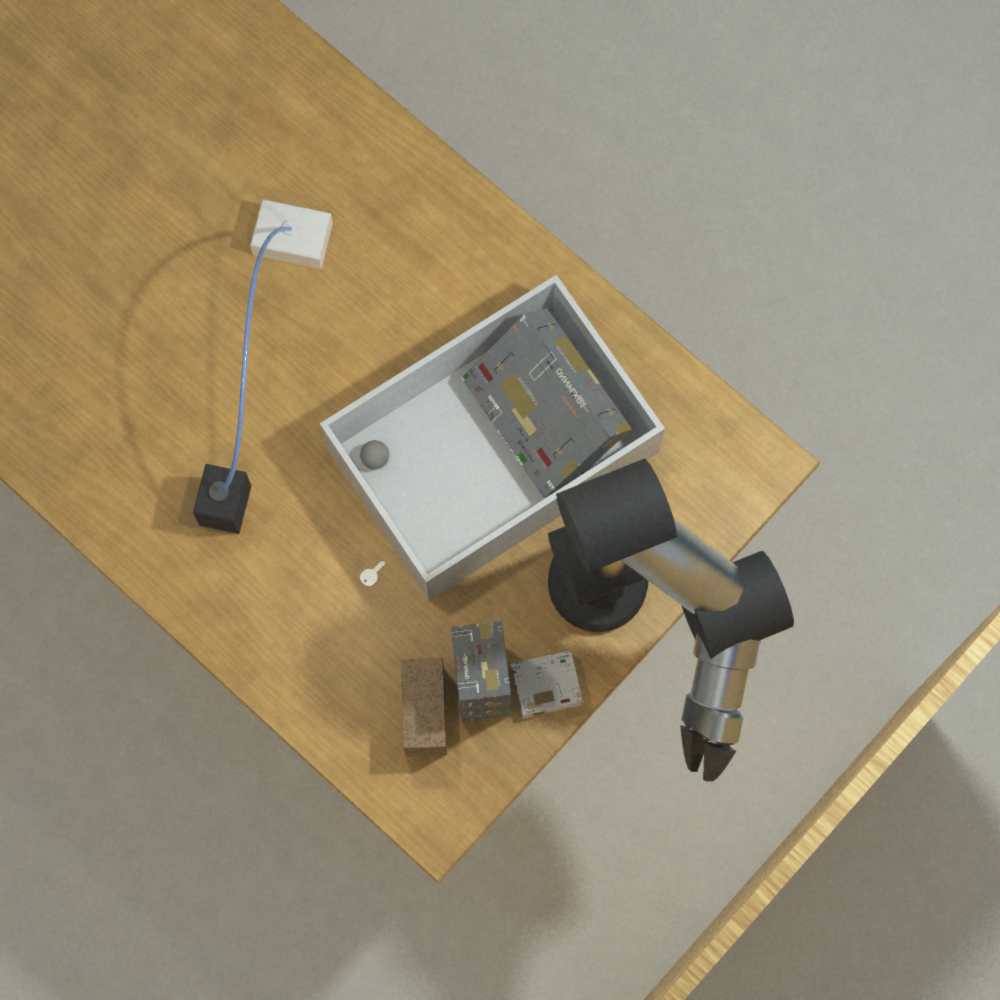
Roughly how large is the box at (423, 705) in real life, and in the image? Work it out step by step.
True span ≈ 12.7 cm
Opposite edges: (422, 658), (425, 755)
Apparent span = sqrt((425 - 422)^2 + (755 - 658)^2) = 97 px
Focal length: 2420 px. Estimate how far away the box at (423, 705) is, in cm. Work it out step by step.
Distance from the camera = focal length * true span / apparent span = 2420 * 12.7 / 97 = 316.8 cm
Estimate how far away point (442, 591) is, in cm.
329.4
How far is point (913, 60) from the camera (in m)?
4.282
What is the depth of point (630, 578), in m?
3.095
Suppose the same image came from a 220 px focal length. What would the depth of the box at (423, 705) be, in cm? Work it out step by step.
Distance from the camera = focal length * true span / apparent span = 220 * 12.7 / 97 = 28.8 cm
